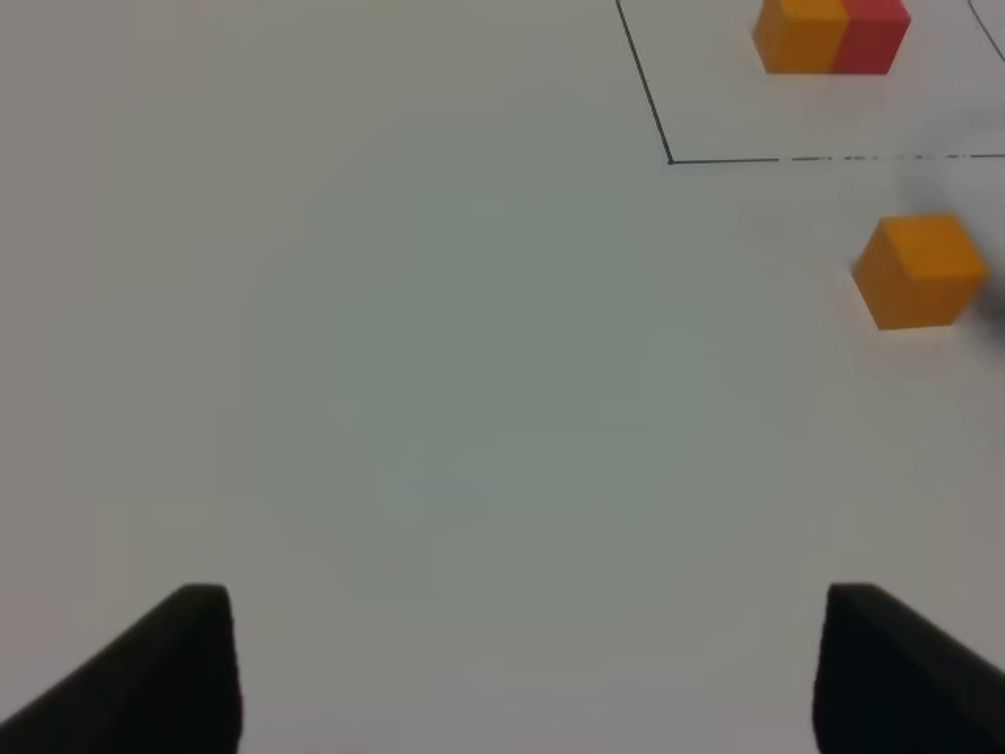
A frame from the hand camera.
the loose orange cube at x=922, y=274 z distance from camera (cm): 37
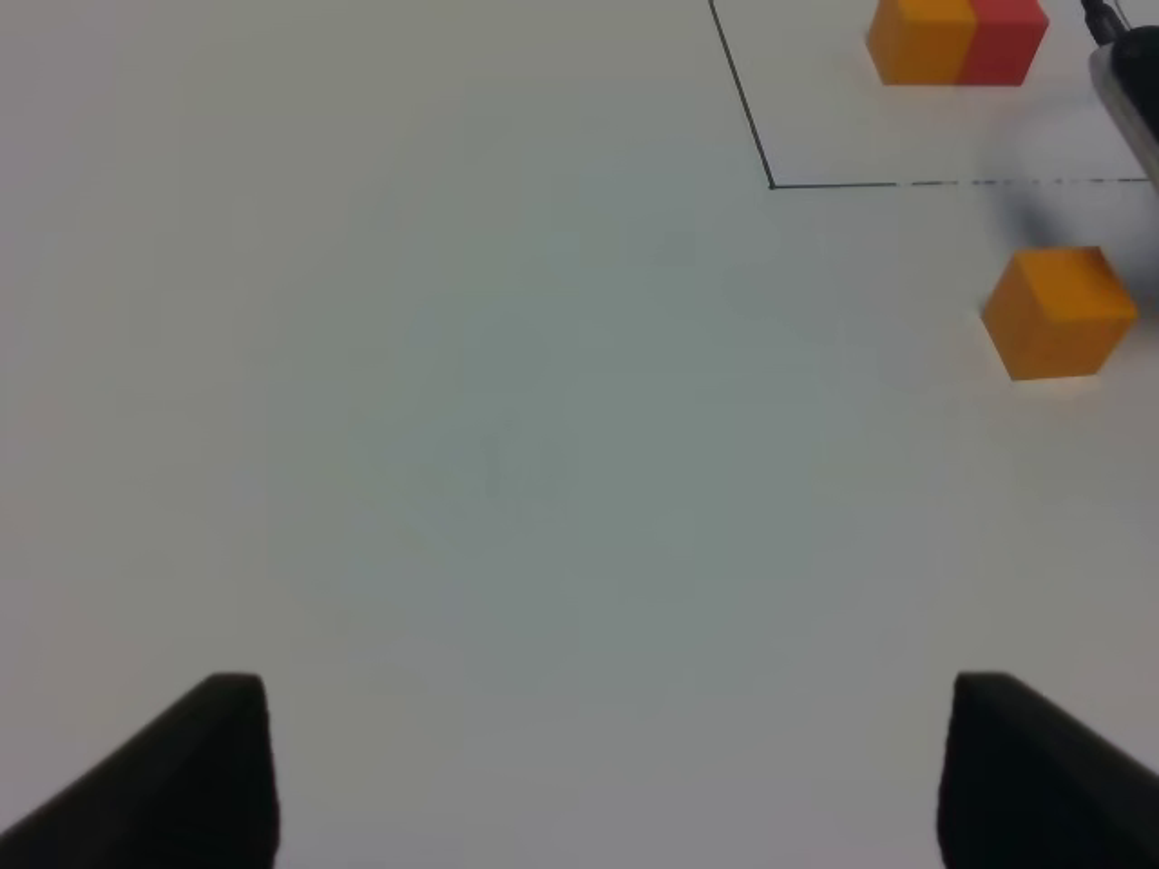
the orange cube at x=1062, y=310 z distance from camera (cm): 37
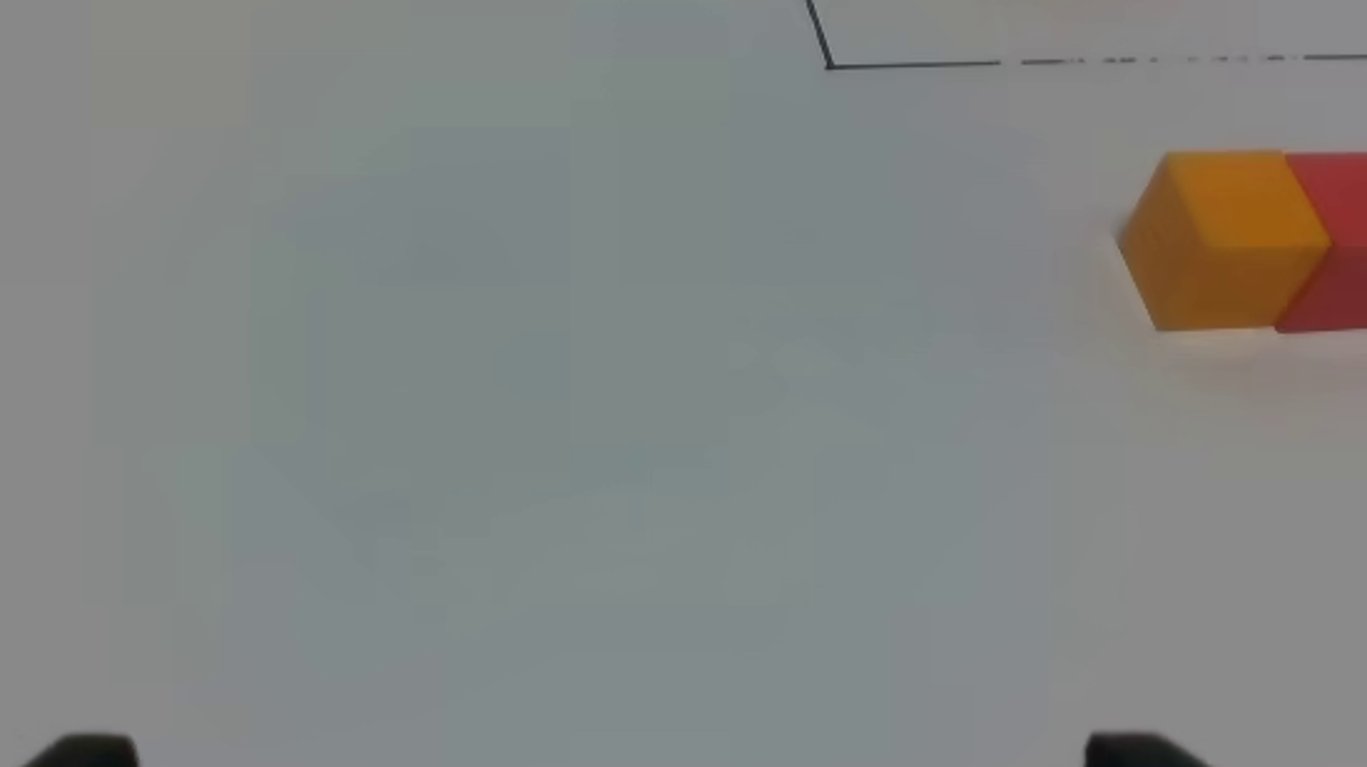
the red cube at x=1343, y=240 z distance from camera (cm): 37
